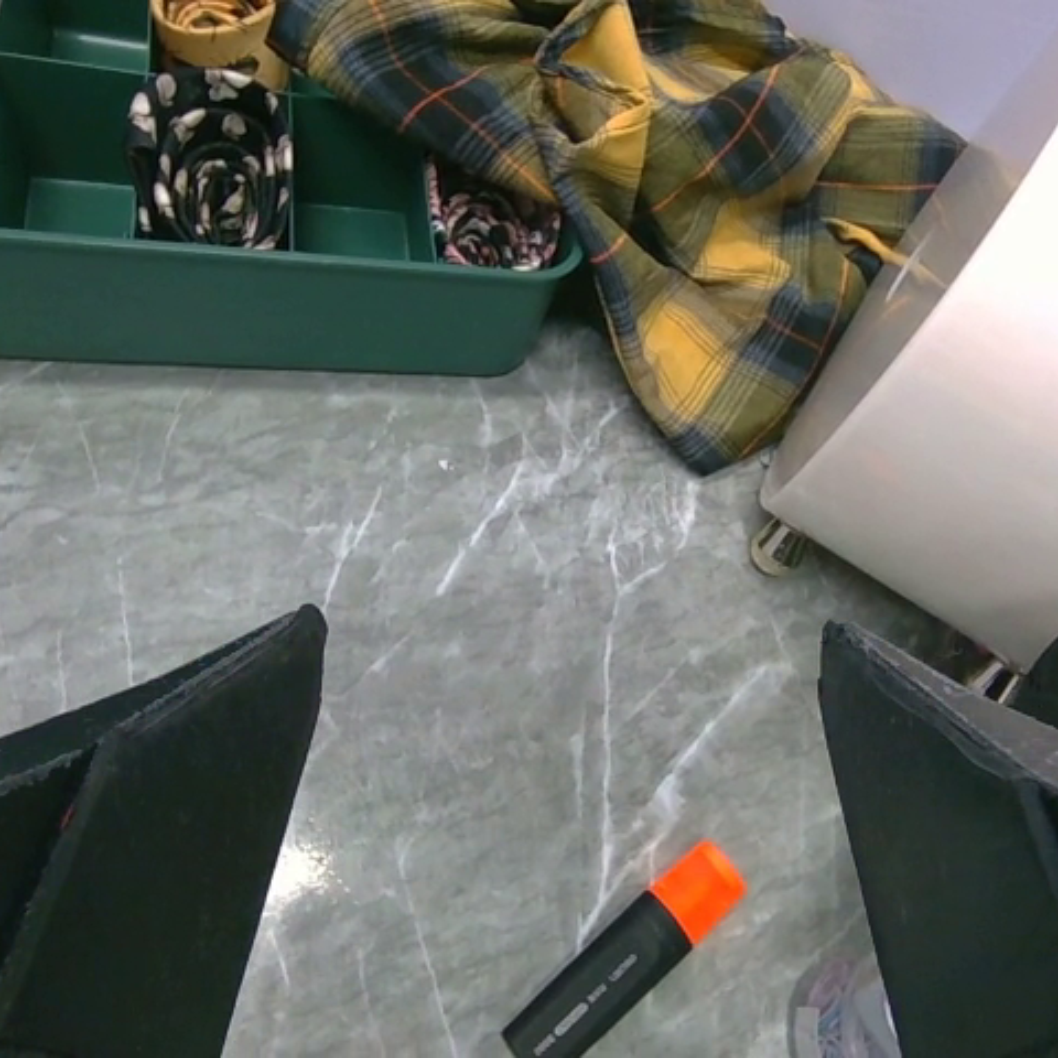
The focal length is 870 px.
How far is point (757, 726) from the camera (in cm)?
39.2
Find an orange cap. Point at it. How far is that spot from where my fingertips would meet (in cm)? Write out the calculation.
Where the fingertips would meet: pixel (569, 637), depth ≈ 14.9 cm
Orange cap: pixel (702, 887), depth ≈ 33.7 cm
Forward = object depth - fingertip depth = 33.7 - 14.9 = 18.8 cm
Right of the fingertips ≈ 4.5 cm
Down from the fingertips ≈ 12.1 cm
Straight-line distance = √(forward² + right² + down²) = √(18.8² + 4.5² + 12.1²) = 22.8 cm
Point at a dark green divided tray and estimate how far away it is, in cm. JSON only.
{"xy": [36, 274], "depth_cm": 32.0}
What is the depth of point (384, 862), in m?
0.321
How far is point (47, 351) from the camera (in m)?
0.365
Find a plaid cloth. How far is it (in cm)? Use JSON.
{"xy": [735, 181], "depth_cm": 42.3}
